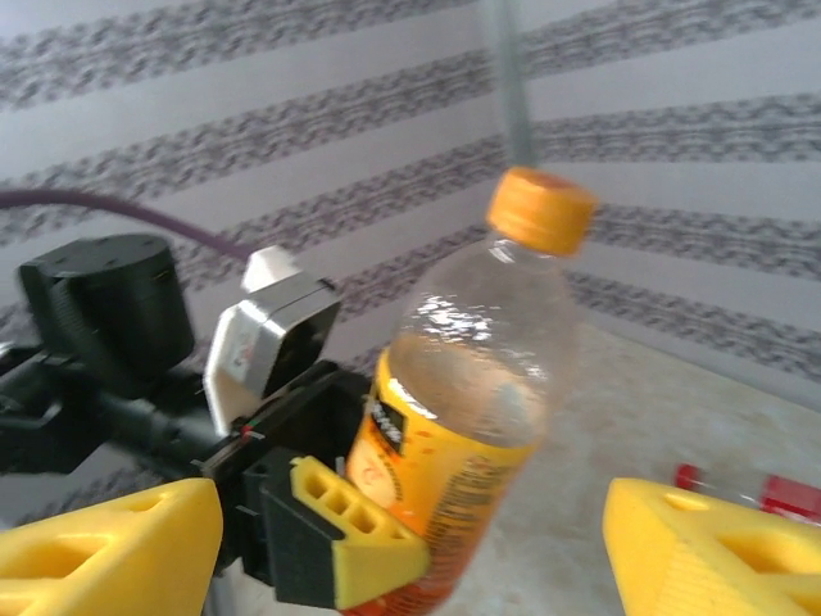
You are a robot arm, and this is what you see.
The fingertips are 40.9cm off the table.
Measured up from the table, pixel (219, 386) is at 38.5cm.
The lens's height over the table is 47.8cm.
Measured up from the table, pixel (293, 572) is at 32.2cm.
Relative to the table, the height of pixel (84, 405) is 37.2cm.
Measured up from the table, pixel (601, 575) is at 0.0cm.
